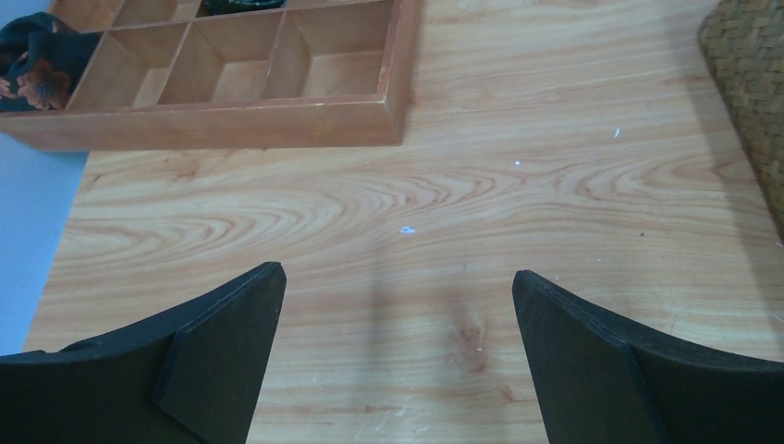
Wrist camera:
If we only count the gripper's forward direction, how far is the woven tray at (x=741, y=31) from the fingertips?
144 mm
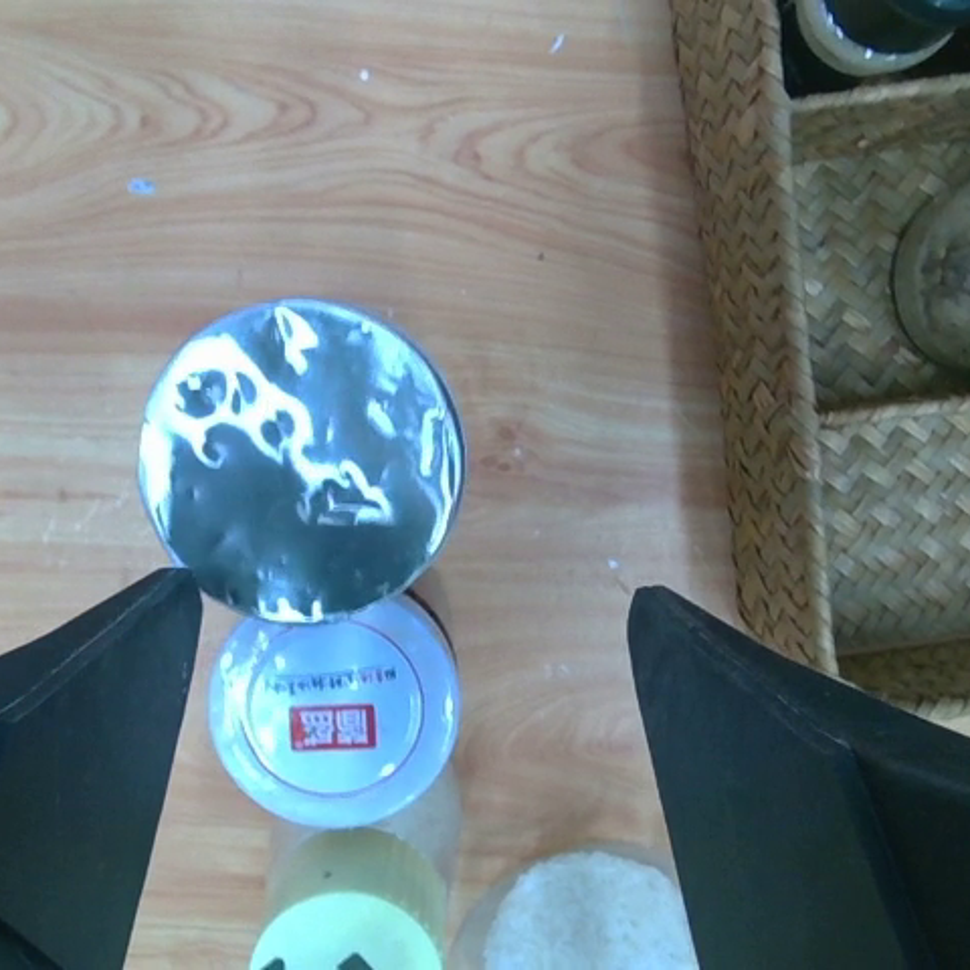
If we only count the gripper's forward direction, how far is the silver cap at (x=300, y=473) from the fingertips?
13 mm
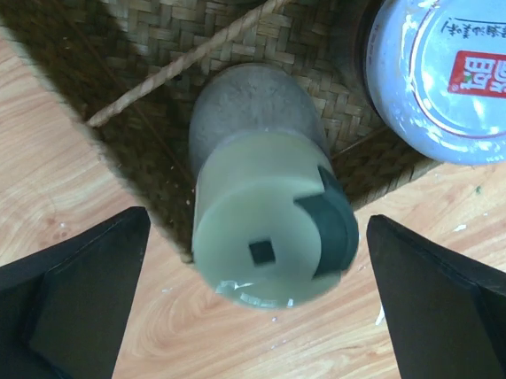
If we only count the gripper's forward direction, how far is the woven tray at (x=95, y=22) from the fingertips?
95 mm
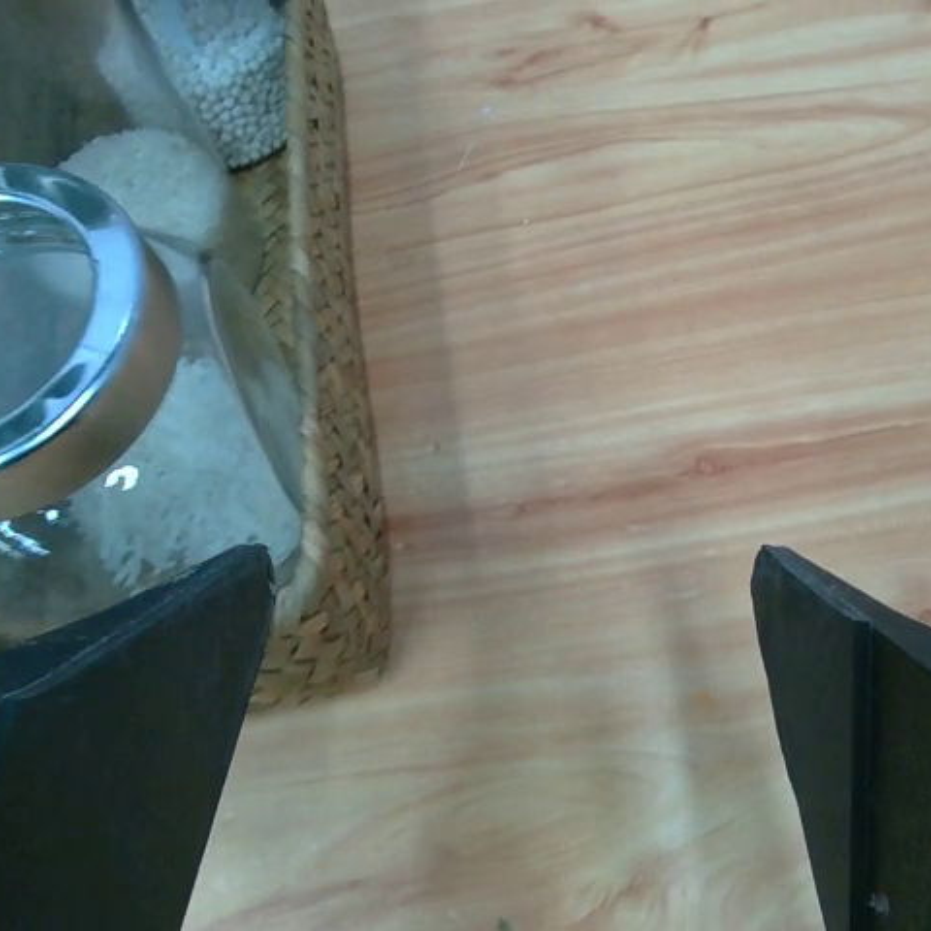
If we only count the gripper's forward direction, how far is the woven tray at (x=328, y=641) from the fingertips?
7 mm
